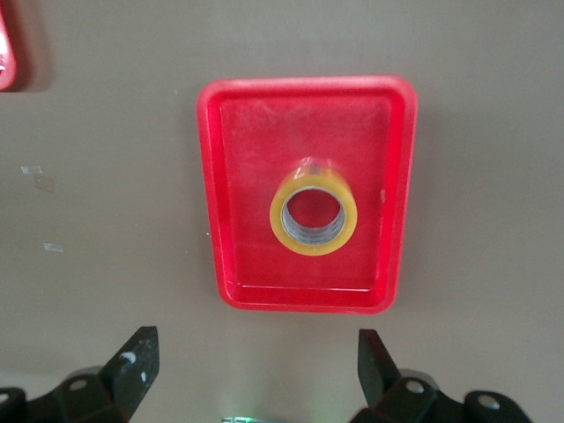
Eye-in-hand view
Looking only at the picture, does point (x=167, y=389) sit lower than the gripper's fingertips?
yes
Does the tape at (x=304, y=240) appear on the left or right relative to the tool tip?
right
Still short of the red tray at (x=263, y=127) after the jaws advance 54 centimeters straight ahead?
no
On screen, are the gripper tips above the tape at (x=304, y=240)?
no
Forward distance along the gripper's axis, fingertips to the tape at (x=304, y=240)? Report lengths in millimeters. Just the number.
300
